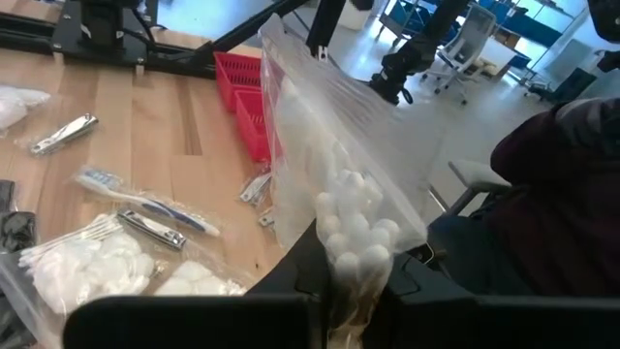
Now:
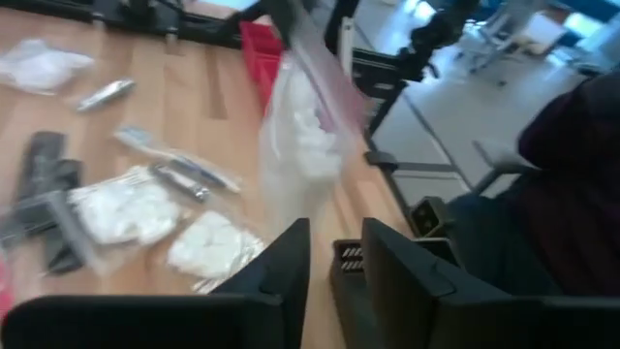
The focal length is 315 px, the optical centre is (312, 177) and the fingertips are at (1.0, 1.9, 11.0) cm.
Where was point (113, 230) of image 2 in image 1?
[75, 294]
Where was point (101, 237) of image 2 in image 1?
[60, 305]
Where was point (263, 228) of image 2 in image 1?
[247, 276]
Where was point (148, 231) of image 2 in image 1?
[117, 292]
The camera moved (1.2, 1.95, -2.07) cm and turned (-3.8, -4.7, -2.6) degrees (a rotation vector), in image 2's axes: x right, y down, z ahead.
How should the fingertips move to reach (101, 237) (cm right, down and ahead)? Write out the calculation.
Match in image 1: (60, 305)
Lens distortion: small
With the camera's turn undone = (60, 305) rotated by (3.8, 4.7, 2.6) degrees = (100, 265)
Disparity in y = 265 - 237 = 28 px
Pixels from centre = 265 - 177 = 88 px
Depth = (focal length * move down - pixels from centre * move ahead) / disparity = (315 * 1.95 - 88 * (-2.07)) / 28 = (614.25 - (-182.16)) / 28 = 796.41 / 28 = 28.4 cm
Right of the camera ~ -19.3 cm
Down from the camera ~ 5.5 cm
From the fingertips = (right, down, depth) - fingertips = (-19.3, 5.5, 28.4) - (1.0, 1.9, 11.0) = (-20.3, 3.6, 17.4) cm
Between the fingers? no
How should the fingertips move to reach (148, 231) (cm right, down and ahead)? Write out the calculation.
Match in image 1: (117, 292)
Lens distortion: small
With the camera's turn undone = (117, 292) rotated by (3.8, 4.7, 2.6) degrees = (150, 257)
Disparity in y = 257 - 231 = 26 px
Pixels from centre = 257 - 177 = 80 px
Depth = (focal length * move down - pixels from centre * move ahead) / disparity = (315 * 1.95 - 80 * (-2.07)) / 26 = (614.25 - (-165.6)) / 26 = 779.85 / 26 = 30.0 cm
Right of the camera = (x - centre x) * depth / focal length = (148 - 312) * 30.0 / 315 = -15.6 cm
Down from the camera = (y - centre y) * depth / focal length = (231 - 177) * 30.0 / 315 = 5.1 cm
From the fingertips = (right, down, depth) - fingertips = (-15.6, 5.1, 30.0) - (1.0, 1.9, 11.0) = (-16.6, 3.2, 19.0) cm
Between the fingers? no
